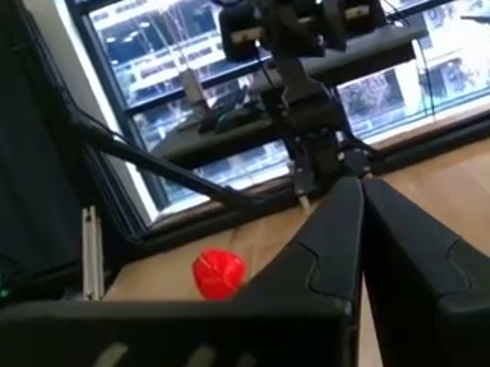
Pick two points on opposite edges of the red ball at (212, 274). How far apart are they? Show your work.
True span: about 5.9 cm
Endpoints: (193, 274), (245, 274)
Span in pixels = 245 - 193 = 52 px
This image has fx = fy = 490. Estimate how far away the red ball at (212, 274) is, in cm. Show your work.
Distance = focal length * true span / span in pixels = 490 * 5.9 / 52 = 55.6 cm
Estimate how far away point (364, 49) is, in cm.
133.8
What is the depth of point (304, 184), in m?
0.79
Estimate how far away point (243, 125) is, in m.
1.24
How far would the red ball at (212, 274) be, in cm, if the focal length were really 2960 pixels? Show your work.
Distance = focal length * true span / span in pixels = 2960 * 5.9 / 52 = 335.8 cm
